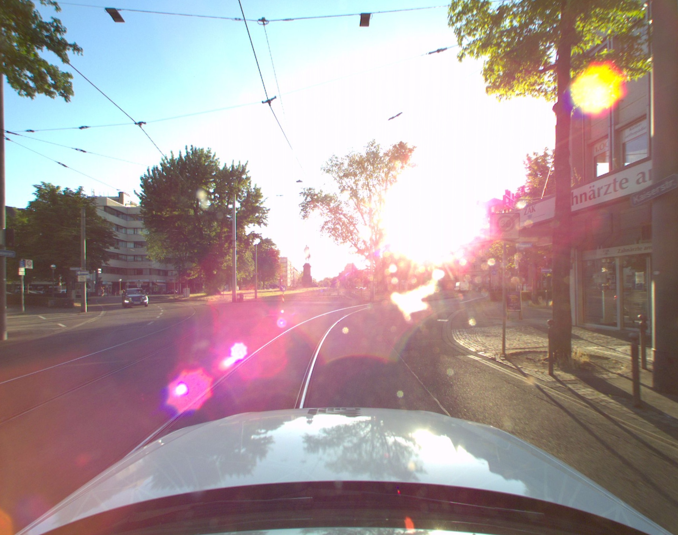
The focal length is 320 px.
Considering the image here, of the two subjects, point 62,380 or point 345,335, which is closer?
point 62,380

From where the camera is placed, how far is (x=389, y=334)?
33.7ft

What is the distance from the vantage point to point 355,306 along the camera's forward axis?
26436mm

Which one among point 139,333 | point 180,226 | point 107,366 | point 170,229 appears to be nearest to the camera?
point 107,366

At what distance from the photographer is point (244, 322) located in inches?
554

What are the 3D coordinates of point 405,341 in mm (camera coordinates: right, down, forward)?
(1871, 2083, 9112)

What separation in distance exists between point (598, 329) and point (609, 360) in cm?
476

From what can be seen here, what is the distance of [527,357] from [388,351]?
296cm

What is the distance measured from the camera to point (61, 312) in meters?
23.0

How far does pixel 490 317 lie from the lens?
15829mm

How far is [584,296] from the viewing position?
11262mm

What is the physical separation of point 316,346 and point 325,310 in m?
13.3

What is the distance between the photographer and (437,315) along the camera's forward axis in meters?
17.5

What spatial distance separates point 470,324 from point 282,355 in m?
9.17

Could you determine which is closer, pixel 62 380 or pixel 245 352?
pixel 62 380

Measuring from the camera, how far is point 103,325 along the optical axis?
14.3 meters

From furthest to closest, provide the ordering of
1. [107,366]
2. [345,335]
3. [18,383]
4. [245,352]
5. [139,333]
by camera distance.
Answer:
[139,333] → [345,335] → [245,352] → [107,366] → [18,383]

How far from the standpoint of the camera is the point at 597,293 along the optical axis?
11252mm

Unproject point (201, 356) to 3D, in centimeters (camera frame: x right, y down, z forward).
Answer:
(-309, 197, 706)

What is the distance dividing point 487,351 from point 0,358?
37.6ft

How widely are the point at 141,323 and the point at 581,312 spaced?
17898mm

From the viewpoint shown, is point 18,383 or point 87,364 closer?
point 18,383

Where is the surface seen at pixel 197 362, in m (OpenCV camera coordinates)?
(-2.90, 1.93, 6.44)
